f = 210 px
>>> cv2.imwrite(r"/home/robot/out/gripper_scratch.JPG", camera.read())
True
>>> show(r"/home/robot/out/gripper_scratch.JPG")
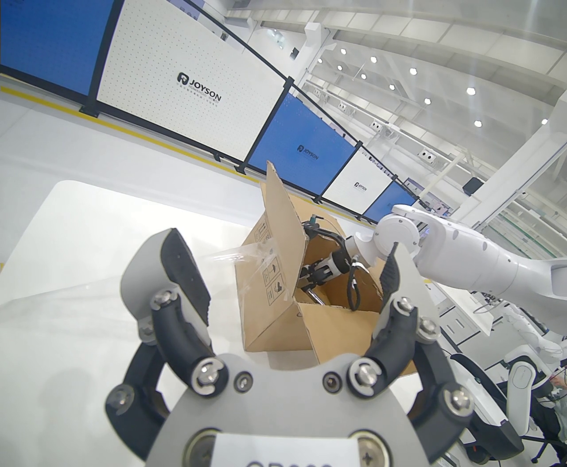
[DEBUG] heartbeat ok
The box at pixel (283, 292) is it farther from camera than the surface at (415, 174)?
no
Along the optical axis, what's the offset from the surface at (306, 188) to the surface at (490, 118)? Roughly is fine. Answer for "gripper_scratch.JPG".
about 151 centimetres
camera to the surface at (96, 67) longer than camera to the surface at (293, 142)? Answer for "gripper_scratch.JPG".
no
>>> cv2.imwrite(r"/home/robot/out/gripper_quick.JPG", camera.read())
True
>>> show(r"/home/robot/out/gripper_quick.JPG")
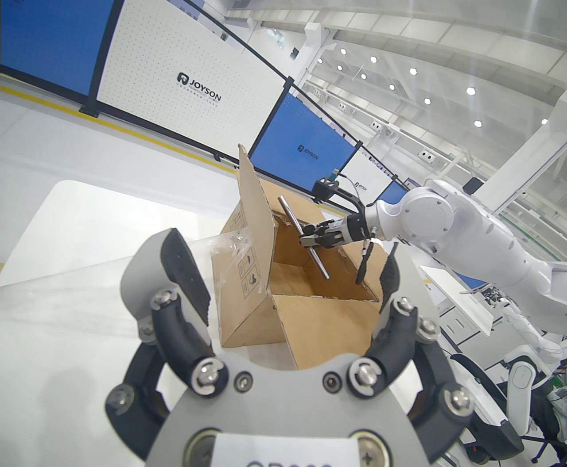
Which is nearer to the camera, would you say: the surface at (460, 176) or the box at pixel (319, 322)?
the box at pixel (319, 322)
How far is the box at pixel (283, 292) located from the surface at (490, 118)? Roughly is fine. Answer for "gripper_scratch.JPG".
about 720 centimetres
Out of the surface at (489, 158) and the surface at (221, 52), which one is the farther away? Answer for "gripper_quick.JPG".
the surface at (489, 158)
